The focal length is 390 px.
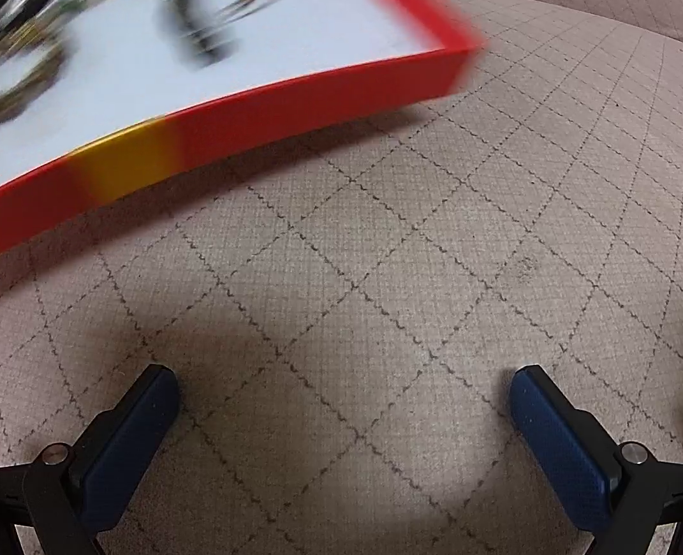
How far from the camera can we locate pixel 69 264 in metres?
0.137

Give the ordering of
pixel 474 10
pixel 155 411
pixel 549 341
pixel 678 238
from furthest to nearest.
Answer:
pixel 474 10, pixel 678 238, pixel 549 341, pixel 155 411

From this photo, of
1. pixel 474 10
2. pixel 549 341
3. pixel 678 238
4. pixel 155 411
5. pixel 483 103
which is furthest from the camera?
pixel 474 10

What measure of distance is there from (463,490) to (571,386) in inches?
1.93

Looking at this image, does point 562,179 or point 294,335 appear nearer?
point 294,335

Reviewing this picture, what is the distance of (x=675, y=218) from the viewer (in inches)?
5.81

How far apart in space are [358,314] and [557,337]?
0.068 metres

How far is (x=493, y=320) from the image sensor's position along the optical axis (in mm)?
122

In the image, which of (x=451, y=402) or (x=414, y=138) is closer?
(x=451, y=402)

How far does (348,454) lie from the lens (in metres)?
0.099

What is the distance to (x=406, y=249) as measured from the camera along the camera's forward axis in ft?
0.458

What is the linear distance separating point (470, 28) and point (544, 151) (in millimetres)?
167

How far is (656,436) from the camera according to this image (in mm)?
92

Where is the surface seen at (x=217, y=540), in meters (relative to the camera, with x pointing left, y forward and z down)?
(0.033, 0.084, 0.070)

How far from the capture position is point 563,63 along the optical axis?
235 millimetres

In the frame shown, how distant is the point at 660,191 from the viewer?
0.158 metres

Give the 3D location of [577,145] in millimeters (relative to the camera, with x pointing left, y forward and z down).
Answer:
(-128, 176, -70)

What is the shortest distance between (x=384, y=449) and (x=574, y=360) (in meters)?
0.069

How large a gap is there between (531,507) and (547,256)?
0.303ft

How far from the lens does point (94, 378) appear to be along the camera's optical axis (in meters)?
0.110

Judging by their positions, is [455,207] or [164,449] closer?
[164,449]

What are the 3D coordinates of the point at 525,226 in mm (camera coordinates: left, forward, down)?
(-74, 145, -20)

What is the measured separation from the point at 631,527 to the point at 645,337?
9.9 cm
